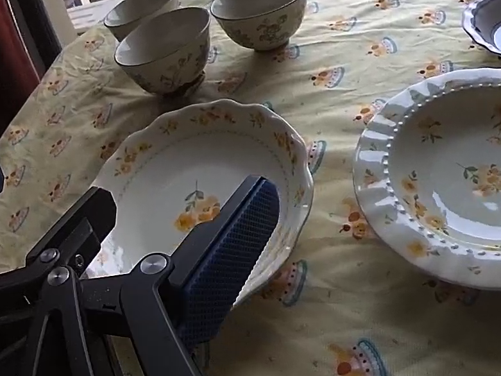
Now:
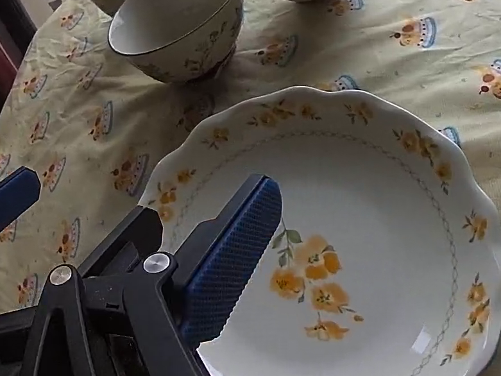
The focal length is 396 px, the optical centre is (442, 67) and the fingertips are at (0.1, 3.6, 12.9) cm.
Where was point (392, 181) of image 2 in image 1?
[266, 166]
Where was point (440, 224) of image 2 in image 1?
[285, 196]
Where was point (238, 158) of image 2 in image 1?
[180, 143]
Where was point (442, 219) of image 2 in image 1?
[287, 193]
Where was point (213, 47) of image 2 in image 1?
[181, 70]
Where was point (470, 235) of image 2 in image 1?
[295, 202]
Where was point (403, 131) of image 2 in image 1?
[278, 132]
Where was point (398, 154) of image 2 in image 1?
[274, 148]
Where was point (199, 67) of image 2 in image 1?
[171, 83]
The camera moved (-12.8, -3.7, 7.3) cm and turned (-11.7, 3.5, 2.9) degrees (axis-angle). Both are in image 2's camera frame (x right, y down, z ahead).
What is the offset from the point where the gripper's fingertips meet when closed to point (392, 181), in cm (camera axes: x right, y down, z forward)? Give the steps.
Same point in image 1: (266, 166)
Lens distortion: too large to triangulate
Depth by eye ≈ 22.0 cm
Right of the camera ≈ -2.9 cm
Down from the camera ≈ 6.6 cm
Offset = (right, down, depth) − fingertips = (-2.9, 6.6, 22.0) − (0.1, 3.6, 12.9) = (-3.0, 3.0, 9.1) cm
Between the fingers? no
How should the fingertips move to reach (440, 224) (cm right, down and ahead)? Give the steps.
Same point in image 1: (285, 196)
Lens distortion: too large to triangulate
Depth by eye ≈ 19.8 cm
Right of the camera ≈ -0.1 cm
Down from the camera ≈ 8.4 cm
Offset = (right, down, depth) − fingertips = (-0.1, 8.4, 19.8) − (0.1, 3.6, 12.9) = (-0.2, 4.8, 6.9) cm
Between the fingers? no
